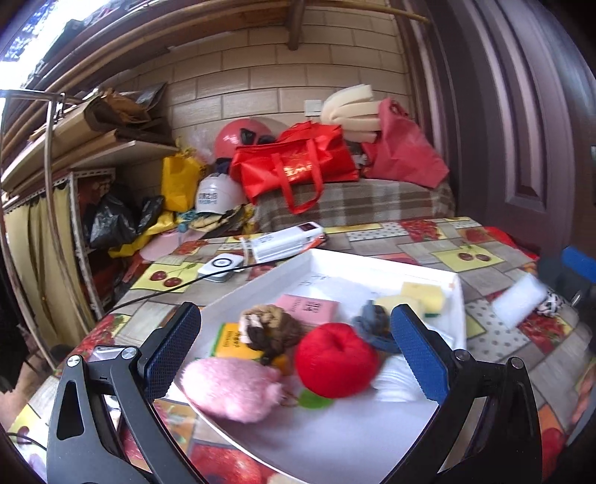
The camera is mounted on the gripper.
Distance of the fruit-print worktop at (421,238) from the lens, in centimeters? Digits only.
50.2
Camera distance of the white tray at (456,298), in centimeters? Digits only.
22.2
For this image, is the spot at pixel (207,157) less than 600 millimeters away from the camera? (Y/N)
N.
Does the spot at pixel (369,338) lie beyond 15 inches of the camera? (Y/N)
N.
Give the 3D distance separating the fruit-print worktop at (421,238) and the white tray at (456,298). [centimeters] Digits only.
31.2
